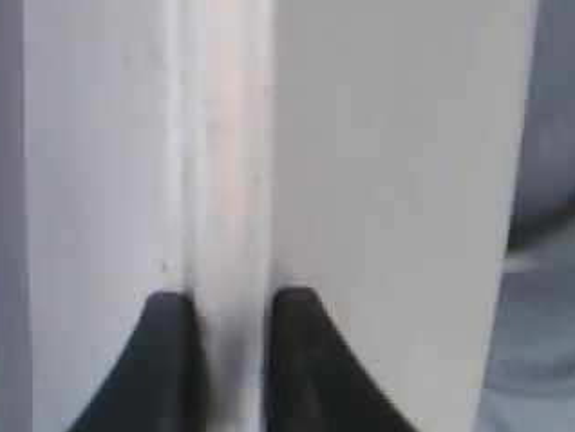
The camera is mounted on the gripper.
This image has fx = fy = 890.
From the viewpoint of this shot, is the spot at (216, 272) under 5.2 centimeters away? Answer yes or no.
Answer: No
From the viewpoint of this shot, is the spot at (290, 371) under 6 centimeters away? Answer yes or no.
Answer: No
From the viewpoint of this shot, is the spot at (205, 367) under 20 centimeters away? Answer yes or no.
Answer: Yes
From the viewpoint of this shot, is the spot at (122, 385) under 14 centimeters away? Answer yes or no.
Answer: Yes
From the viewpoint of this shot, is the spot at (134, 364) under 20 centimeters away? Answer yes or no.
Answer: Yes
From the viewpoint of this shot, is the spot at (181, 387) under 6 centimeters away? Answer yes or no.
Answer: No
